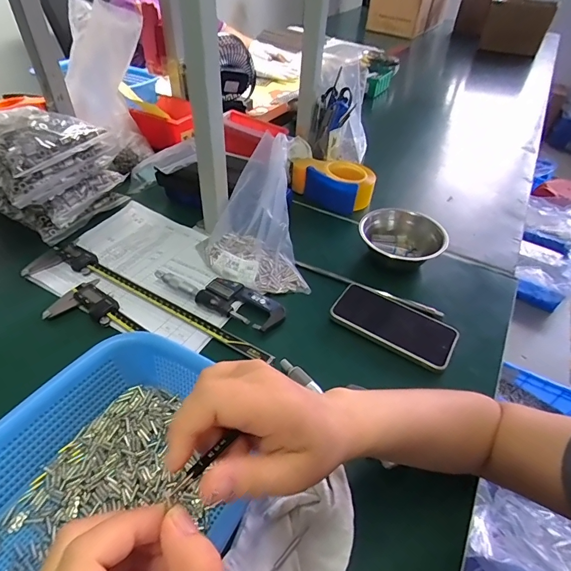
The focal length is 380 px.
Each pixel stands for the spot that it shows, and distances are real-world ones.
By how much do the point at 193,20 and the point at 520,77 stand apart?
4.084ft

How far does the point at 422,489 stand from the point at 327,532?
93 mm

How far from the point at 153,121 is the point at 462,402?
73.2 cm

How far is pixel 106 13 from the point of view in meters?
0.609

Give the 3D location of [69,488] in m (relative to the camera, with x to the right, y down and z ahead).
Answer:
(-0.194, 0.182, 0.344)

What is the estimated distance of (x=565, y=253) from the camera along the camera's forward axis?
1.569 meters

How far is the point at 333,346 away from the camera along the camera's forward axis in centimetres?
49.7

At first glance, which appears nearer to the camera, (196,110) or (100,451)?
(100,451)

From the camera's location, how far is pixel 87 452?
366 mm

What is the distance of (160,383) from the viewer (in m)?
0.417

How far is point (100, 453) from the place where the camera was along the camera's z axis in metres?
0.366

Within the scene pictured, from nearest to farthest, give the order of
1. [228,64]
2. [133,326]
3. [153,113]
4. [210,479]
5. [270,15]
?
[210,479] < [133,326] < [153,113] < [228,64] < [270,15]

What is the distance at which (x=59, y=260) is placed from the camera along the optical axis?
556 millimetres

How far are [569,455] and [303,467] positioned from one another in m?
0.192

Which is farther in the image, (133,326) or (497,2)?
(497,2)

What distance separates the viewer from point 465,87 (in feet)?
5.174

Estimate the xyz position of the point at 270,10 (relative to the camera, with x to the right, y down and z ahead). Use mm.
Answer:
(-74, -1378, 1926)

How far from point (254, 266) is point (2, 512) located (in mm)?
357

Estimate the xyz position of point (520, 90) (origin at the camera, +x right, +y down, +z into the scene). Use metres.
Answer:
(0.762, -0.633, 1.244)

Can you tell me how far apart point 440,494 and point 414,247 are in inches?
14.54

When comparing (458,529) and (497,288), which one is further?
(497,288)

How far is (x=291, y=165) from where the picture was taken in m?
0.708

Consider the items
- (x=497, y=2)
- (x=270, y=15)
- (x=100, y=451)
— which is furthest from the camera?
(x=270, y=15)
